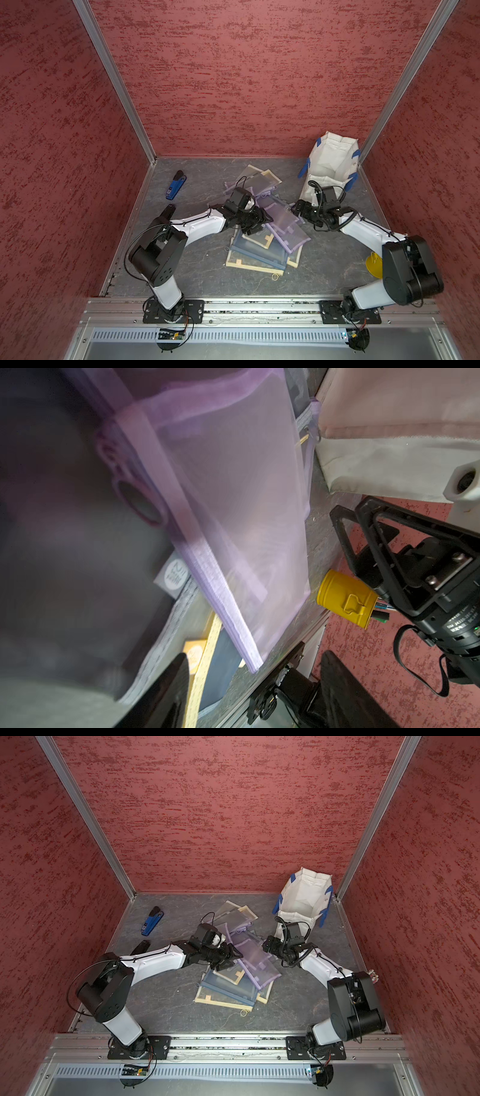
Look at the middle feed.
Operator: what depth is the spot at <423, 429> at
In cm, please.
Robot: About 16.1 cm from the camera.
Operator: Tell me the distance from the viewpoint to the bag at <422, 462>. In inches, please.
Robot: About 8.5 in from the camera.
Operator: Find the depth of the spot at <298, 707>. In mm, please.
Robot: I'd estimate 355 mm.
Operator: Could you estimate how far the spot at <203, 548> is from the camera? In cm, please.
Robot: It's 10.9 cm away.
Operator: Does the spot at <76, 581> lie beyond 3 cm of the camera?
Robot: yes
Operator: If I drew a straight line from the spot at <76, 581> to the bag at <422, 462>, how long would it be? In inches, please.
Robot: Approximately 12.6 in.
